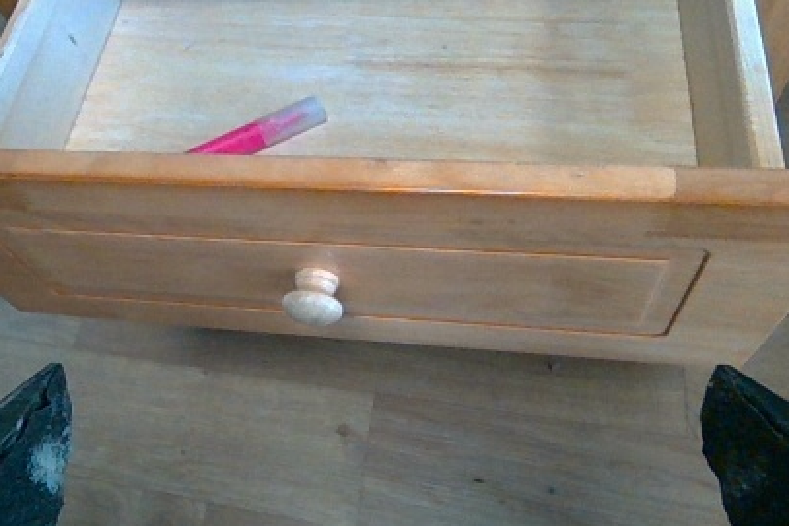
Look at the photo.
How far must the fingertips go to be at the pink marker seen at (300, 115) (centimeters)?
The fingertips are 31.8 cm from the pink marker seen at (300, 115).

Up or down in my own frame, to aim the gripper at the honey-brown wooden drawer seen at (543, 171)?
In the gripper frame, the vertical direction toward the honey-brown wooden drawer seen at (543, 171) is down.

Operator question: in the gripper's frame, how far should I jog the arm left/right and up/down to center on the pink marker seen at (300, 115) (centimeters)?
The in-plane displacement from the gripper axis to the pink marker seen at (300, 115) amounts to 1.3 cm to the left and 9.1 cm down.

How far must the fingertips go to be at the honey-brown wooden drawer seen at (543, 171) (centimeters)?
The fingertips are 17.1 cm from the honey-brown wooden drawer seen at (543, 171).

